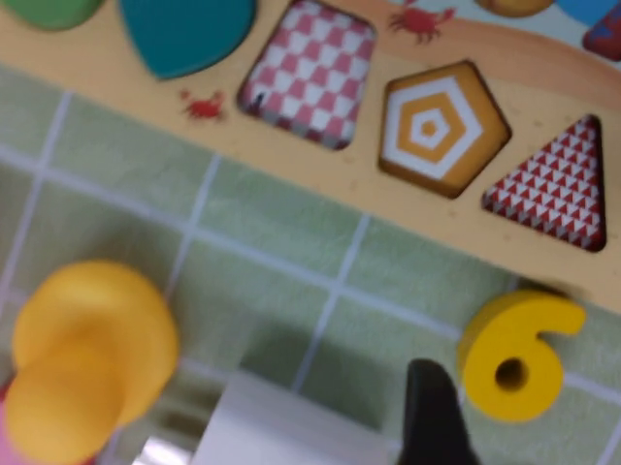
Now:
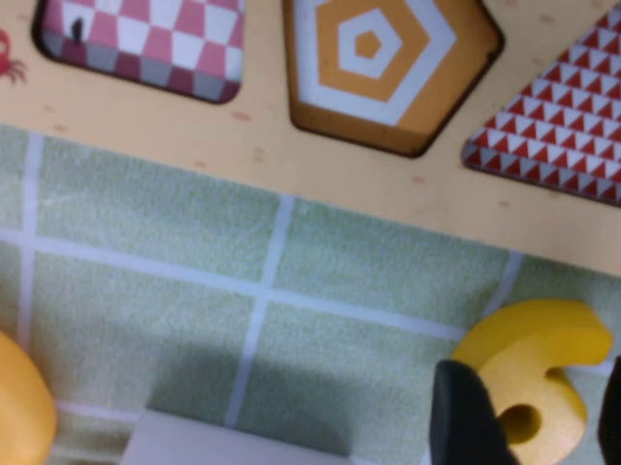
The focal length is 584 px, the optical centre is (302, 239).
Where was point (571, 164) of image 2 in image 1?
[551, 218]
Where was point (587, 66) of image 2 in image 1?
[562, 156]
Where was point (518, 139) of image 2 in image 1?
[518, 198]
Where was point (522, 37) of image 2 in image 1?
[522, 133]
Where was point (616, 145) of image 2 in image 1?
[581, 210]
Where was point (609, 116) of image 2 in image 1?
[576, 190]
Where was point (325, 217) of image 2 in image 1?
[387, 237]
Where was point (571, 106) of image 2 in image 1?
[552, 180]
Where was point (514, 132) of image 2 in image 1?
[515, 193]
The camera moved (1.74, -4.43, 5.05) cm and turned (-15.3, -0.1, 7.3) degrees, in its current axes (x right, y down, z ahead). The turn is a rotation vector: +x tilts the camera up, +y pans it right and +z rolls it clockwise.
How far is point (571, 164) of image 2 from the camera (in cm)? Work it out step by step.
Same point in image 1: (551, 218)
Lens distortion: small
Corrected for the turn = (551, 218) rotated by (15.3, 0.1, -7.3) degrees = (551, 23)
Disparity in y = 23 − 164 = -141 px
Pixels from centre = 23 − 239 = -216 px
Depth = (focal length × move down − pixels from centre × move ahead) / disparity = (584 × (-4.43) − (-216) × 5.05) / (-141) = (-2587.12 − (-1090.8)) / (-141) = -1496.32 / (-141) = 10.6 cm
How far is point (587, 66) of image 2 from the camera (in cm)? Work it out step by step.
Same point in image 1: (562, 156)
Lens distortion: small
Corrected for the turn = (562, 156) rotated by (15.3, 0.1, -7.3) degrees = (562, -50)
Disparity in y = -50 − 66 = -116 px
Pixels from centre = -50 − 239 = -289 px
Depth = (focal length × move down − pixels from centre × move ahead) / disparity = (584 × (-4.43) − (-289) × 5.05) / (-116) = (-2587.12 − (-1459.45)) / (-116) = -1127.67 / (-116) = 9.7 cm
